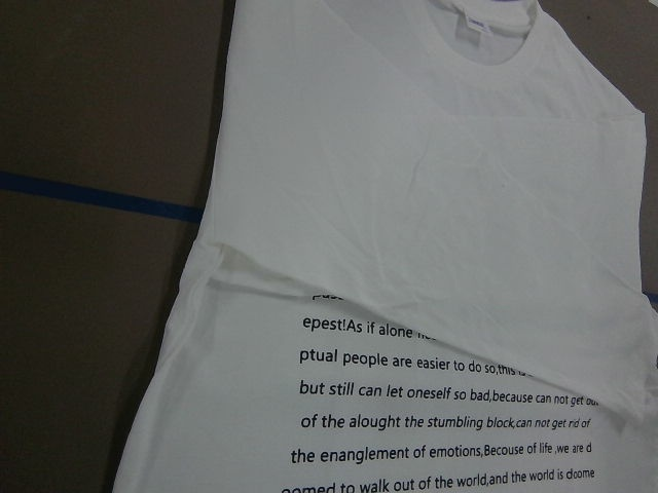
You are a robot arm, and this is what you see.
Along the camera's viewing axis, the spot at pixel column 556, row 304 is 18.0 inches out.
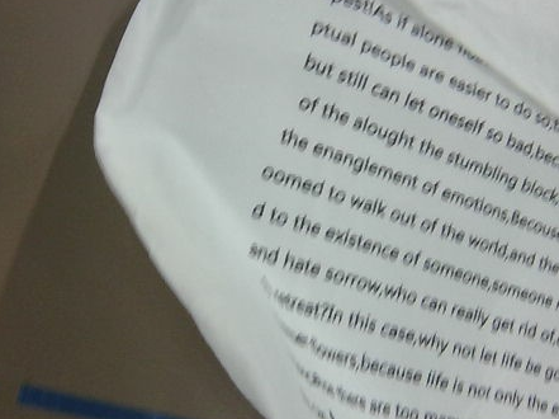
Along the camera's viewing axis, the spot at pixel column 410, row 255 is 12.7 inches out.
